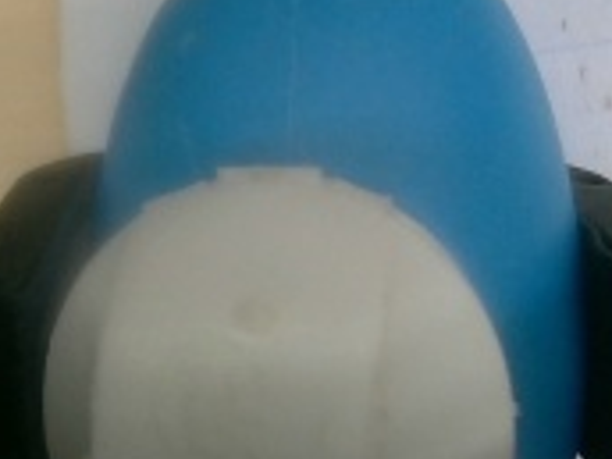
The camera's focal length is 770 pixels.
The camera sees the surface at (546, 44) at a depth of 39.6 cm.
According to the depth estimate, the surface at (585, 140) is 39.6 cm from the camera.
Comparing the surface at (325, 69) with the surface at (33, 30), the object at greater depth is the surface at (33, 30).
